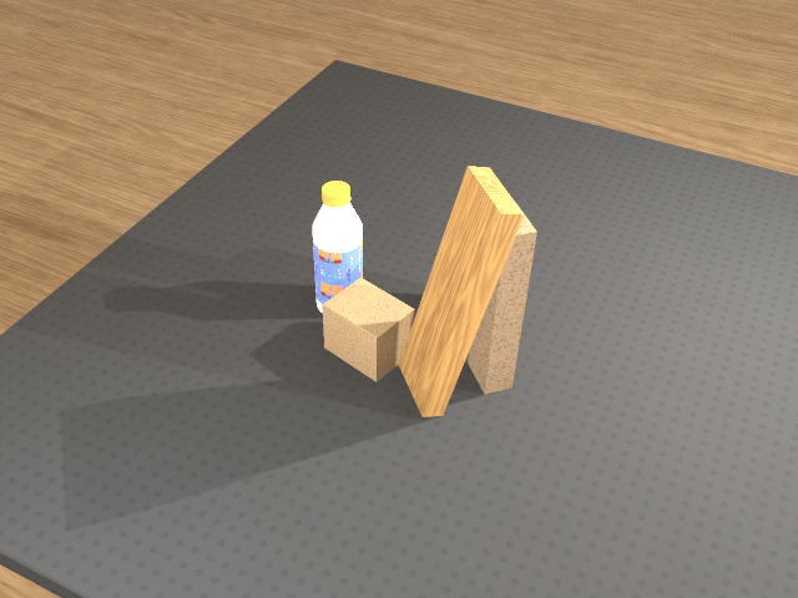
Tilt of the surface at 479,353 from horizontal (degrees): 90
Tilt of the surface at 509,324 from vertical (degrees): 0
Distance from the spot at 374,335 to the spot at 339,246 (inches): 4.3
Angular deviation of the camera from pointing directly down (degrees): 48
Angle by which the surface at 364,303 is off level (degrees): 0
